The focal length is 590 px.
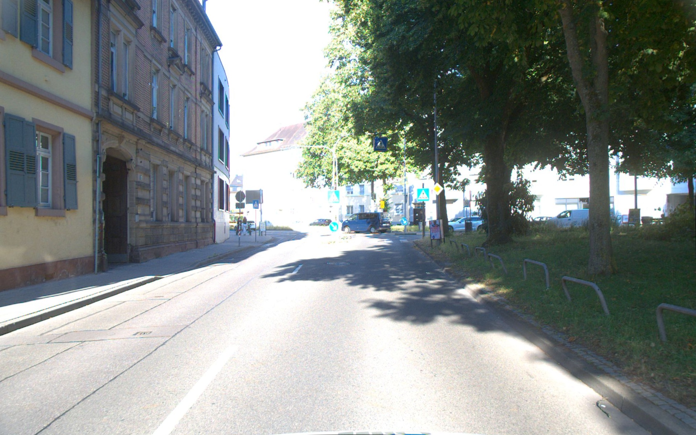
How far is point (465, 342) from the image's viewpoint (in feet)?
23.8

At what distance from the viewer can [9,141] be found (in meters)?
12.4

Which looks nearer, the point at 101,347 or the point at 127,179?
the point at 101,347

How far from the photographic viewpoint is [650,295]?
29.0 feet

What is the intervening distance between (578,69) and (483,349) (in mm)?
7238

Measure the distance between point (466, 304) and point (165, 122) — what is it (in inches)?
696

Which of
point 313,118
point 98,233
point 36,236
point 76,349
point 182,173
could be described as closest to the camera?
point 76,349

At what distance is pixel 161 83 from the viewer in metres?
23.8

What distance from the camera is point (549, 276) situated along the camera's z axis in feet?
40.9

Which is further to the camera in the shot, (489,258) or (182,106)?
(182,106)

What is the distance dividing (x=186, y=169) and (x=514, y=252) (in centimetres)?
1684

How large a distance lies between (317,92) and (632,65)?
55.4 meters

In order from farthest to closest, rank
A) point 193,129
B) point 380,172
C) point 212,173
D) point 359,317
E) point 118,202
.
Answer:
1. point 380,172
2. point 212,173
3. point 193,129
4. point 118,202
5. point 359,317

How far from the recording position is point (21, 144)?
12.8 metres

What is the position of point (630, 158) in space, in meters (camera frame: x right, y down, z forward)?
(9.19, -1.76, 19.41)

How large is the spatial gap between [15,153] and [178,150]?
13.9 metres

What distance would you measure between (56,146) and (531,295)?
472 inches

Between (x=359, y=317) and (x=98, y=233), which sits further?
(x=98, y=233)

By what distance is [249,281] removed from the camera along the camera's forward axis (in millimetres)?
14083

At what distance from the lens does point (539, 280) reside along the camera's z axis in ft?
39.0

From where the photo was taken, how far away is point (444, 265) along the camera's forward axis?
1790cm

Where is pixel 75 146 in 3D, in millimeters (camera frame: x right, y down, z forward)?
(-7417, -1727, 15634)

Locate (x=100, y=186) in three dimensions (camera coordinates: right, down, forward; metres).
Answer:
(-7.25, -0.73, 16.73)
